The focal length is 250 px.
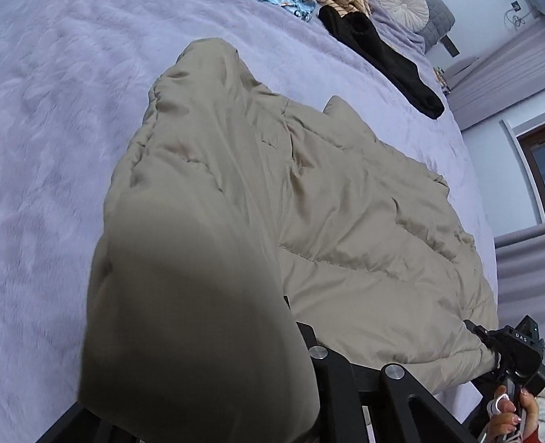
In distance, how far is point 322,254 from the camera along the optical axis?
0.18 m

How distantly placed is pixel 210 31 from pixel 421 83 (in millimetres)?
710

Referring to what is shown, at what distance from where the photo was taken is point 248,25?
0.31 meters

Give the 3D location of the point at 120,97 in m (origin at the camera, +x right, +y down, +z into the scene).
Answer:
(-0.134, -0.116, 0.174)

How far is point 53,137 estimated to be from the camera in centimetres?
13.5

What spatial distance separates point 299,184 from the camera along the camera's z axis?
0.631ft

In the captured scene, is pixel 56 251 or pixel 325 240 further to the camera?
pixel 325 240

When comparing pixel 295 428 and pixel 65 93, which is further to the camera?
pixel 65 93

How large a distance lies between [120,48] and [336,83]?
0.34 metres

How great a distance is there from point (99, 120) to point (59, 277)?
0.428 ft

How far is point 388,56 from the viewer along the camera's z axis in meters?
0.58

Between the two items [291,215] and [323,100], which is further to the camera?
[323,100]

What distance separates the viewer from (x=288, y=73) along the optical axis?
0.32m

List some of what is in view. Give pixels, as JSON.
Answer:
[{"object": "beige quilted coat", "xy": [356, 215]}]

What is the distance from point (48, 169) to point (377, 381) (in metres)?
0.23

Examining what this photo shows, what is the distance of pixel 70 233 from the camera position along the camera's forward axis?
0.419 ft

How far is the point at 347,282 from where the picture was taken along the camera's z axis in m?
0.19

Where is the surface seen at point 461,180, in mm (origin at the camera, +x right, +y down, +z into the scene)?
(629, -149, 644)
